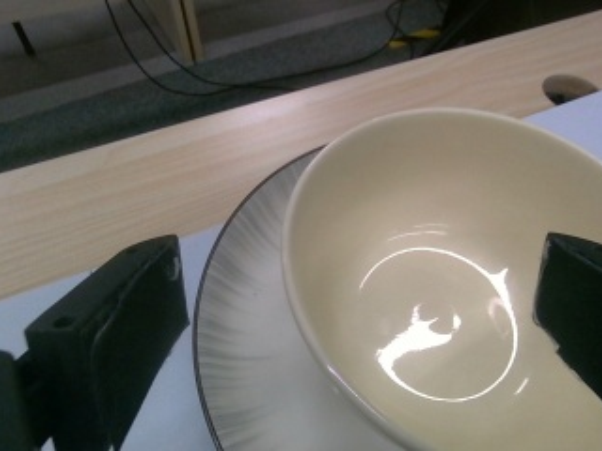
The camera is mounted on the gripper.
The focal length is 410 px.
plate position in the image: column 241, row 357
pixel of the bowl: column 448, row 282
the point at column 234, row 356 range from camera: 15.3 cm
